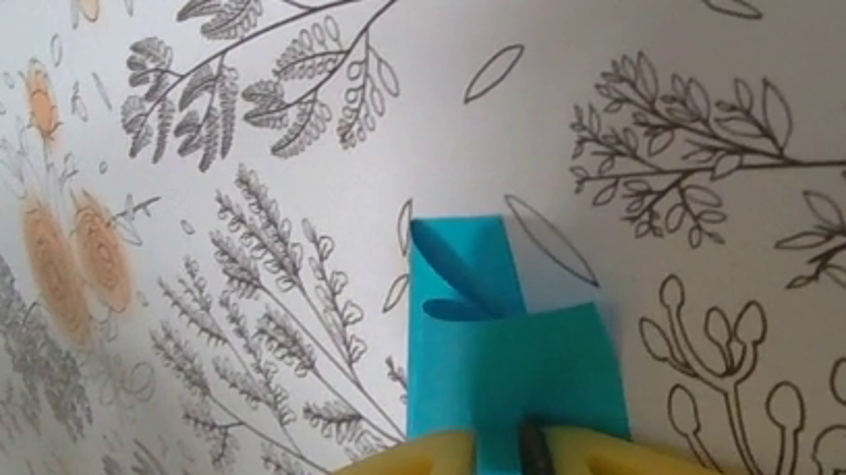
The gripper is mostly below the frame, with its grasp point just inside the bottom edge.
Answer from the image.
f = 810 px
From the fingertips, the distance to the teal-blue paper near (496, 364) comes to 1.3 cm.
